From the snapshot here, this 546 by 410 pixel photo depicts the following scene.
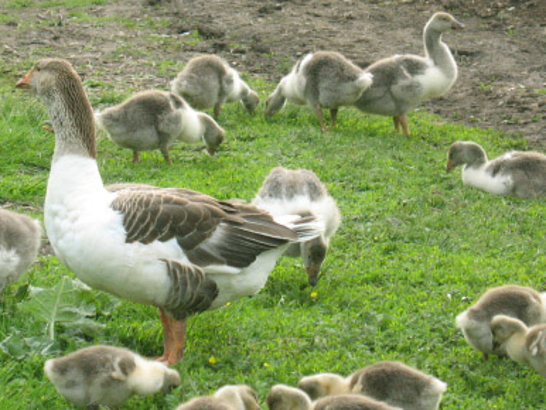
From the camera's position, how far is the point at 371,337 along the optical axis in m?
13.4

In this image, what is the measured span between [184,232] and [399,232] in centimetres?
507

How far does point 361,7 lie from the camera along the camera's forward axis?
1213 inches

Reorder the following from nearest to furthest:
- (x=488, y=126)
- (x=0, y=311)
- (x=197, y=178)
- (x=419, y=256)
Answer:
(x=0, y=311) → (x=419, y=256) → (x=197, y=178) → (x=488, y=126)

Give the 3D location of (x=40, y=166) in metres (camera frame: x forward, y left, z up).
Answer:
(19.45, 2.31, 0.39)

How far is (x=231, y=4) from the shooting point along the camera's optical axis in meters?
30.7

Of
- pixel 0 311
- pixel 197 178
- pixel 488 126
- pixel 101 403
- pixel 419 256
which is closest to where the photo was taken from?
pixel 101 403

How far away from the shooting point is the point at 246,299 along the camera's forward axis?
48.8 ft

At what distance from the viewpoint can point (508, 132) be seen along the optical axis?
22.6 meters

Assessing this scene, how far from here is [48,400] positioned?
1135cm

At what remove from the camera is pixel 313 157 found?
20822 mm

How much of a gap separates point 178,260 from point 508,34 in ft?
54.9

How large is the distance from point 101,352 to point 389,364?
1.65 meters

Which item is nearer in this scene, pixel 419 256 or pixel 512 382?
pixel 512 382

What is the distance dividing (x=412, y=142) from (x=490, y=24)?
23.8ft

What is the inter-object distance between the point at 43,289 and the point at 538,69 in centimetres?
1334

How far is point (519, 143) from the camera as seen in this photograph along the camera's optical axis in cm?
2173

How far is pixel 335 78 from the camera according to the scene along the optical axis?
2179 centimetres

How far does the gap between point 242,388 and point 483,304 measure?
2576 mm

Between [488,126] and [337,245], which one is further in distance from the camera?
[488,126]

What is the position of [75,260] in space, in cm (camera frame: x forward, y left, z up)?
(1207, 122, -34)

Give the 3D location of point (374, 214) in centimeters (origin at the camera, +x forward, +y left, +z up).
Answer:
(1788, -92, -8)

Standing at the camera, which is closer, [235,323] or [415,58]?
[235,323]
